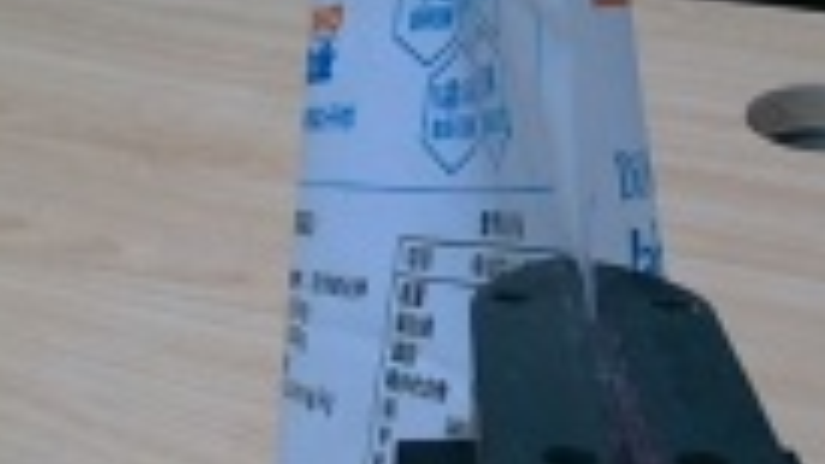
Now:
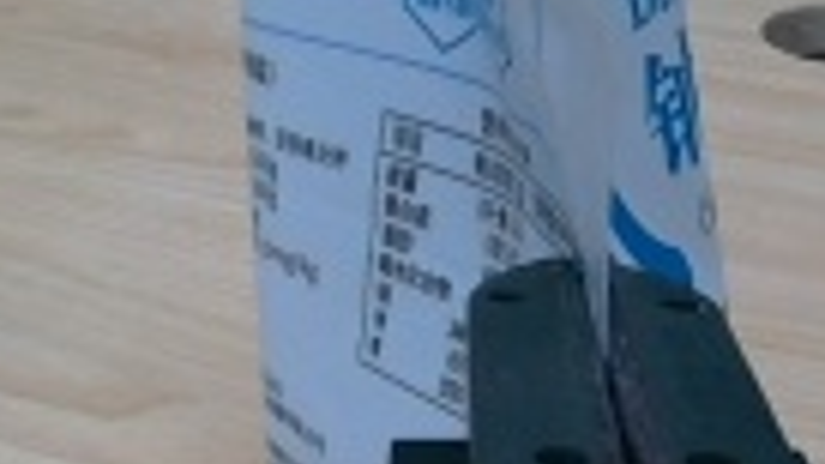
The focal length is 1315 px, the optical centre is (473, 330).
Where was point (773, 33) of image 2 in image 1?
[758, 117]
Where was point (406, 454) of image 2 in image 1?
on the gripper
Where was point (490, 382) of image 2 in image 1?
on the gripper
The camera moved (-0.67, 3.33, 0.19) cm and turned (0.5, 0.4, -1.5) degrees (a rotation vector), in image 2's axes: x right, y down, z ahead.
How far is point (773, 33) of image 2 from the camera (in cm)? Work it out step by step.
In image 1: (758, 117)
Lens distortion: small
With the camera's turn undone = (758, 117) rotated by (-0.5, -0.4, 1.5) degrees = (753, 136)
Disparity in y = 136 - 33 = 103 px
Pixels from centre = 136 - 330 = -194 px
Depth = (focal length * move down - pixels from centre * move ahead) / disparity = (1315 * 3.33 - (-194) * 0.19) / 103 = (4378.95 - (-36.86)) / 103 = 4415.81 / 103 = 42.9 cm
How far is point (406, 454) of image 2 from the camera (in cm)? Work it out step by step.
In image 1: it moves with the camera, so can't triangulate
Estimated depth: about 9.5 cm
